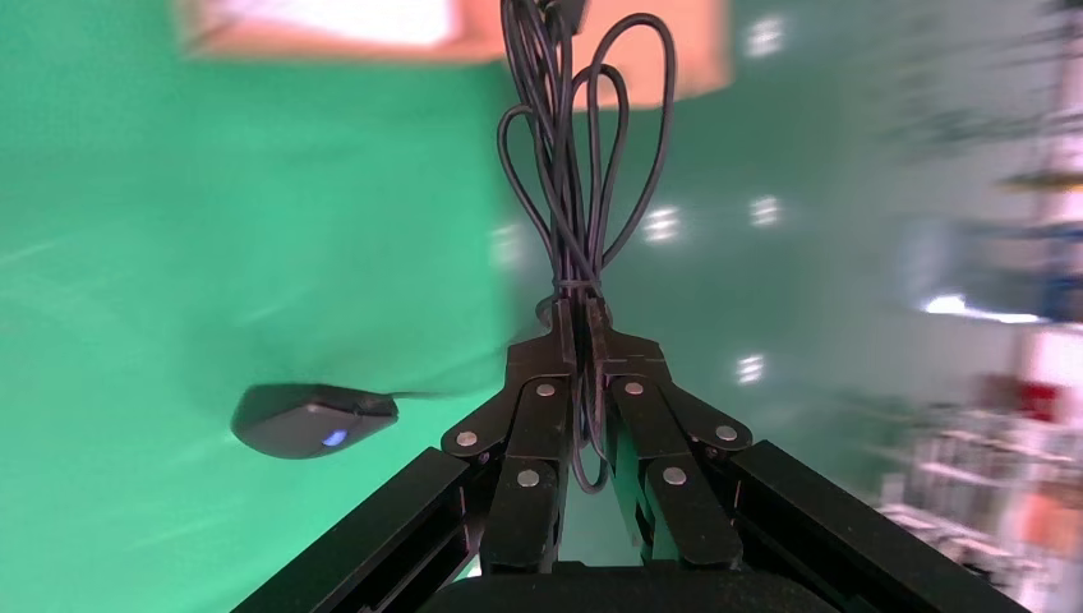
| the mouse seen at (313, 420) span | 10.6 cm |
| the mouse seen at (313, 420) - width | 4.7 cm |
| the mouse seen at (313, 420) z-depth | 35.7 cm |
